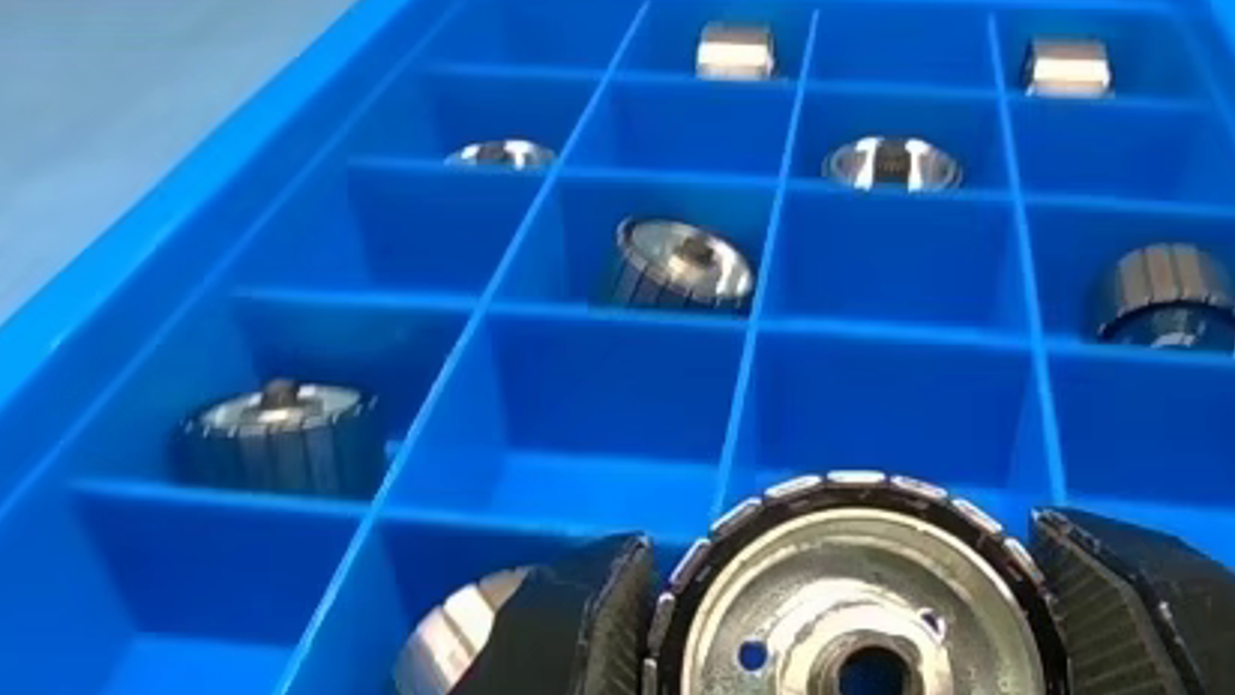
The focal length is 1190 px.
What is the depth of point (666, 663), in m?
0.093
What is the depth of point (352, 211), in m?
0.271
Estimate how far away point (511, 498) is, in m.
0.230
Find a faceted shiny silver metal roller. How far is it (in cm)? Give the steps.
Location: (915, 166)
Edge pixels: (829, 159), (957, 166)
Size in the image = sqrt((957 - 829)**2 + (166 - 159)**2) = 128 px
True size ~ 3.2 cm
Distance = focal length * true size / size in the image = 1190 * 3.2 / 128 = 29.8 cm
